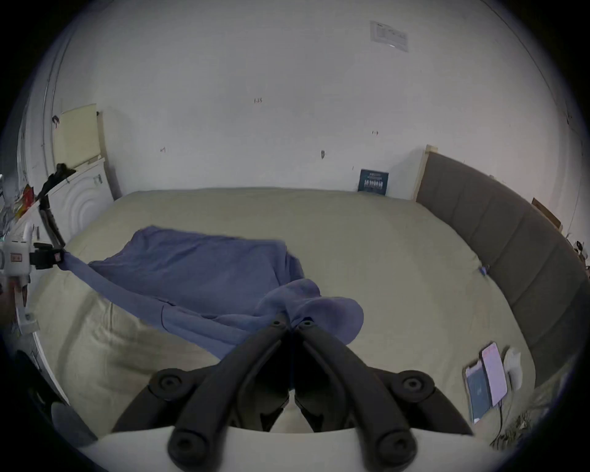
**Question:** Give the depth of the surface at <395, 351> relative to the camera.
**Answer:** 240 mm.

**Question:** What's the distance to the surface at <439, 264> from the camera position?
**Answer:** 407 mm.

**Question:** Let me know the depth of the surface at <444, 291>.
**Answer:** 329 mm.

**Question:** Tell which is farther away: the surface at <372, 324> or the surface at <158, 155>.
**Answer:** The surface at <158, 155>.

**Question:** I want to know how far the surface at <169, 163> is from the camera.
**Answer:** 861 mm.

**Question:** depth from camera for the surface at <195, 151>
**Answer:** 832 mm.

